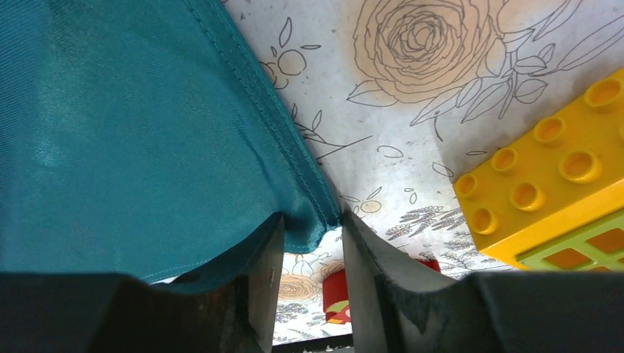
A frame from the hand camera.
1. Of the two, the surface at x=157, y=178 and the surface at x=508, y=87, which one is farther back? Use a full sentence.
Of the surface at x=157, y=178 and the surface at x=508, y=87, the more remote from the camera is the surface at x=157, y=178.
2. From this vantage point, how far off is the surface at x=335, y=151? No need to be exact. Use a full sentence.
The surface at x=335, y=151 has a depth from the camera of 119 mm.
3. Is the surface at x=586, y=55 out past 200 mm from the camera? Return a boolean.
False
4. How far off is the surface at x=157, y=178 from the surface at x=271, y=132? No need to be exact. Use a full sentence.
A string stretched from the surface at x=271, y=132 to the surface at x=157, y=178 would measure 53 mm.
